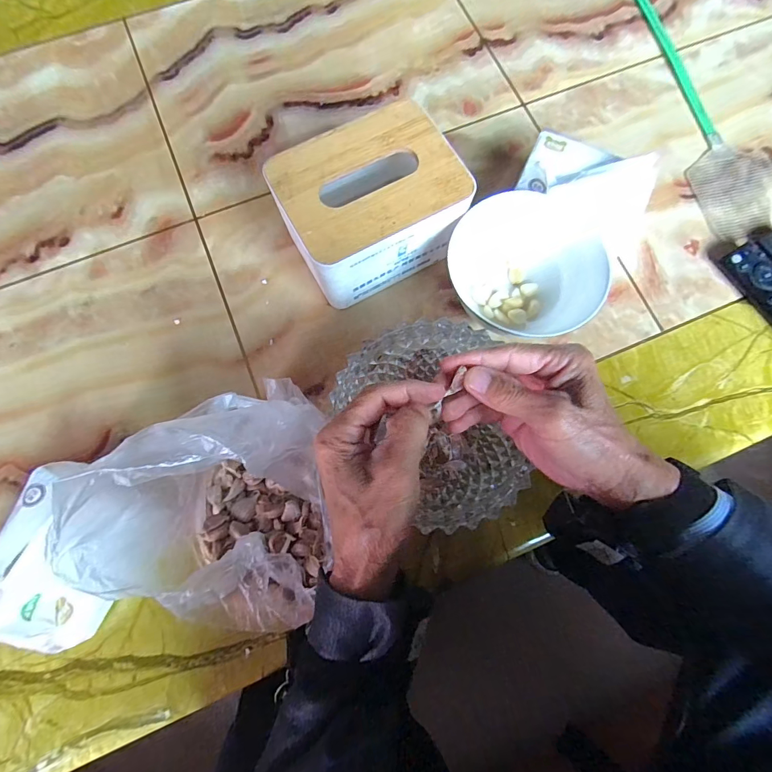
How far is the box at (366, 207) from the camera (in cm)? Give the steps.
Edge pixels: (292, 241), (459, 156)
Physical span ≈ 18.0 cm
Span in pixels = √((459 − 292)² + (241 − 156)²) = 187 px
Focal length ≈ 400 px
Distance from the camera = focal length × physical span ÷ span in pixels = 400 × 18.0 ÷ 187 = 38.5 cm
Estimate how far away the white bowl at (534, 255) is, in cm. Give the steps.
Edge pixels: (447, 265), (610, 265)
Physical span ≈ 15.8 cm
Span in pixels = 610 − 447 = 163 px
Distance from the camera = focal length × physical span ÷ span in pixels = 400 × 15.8 ÷ 163 = 38.8 cm
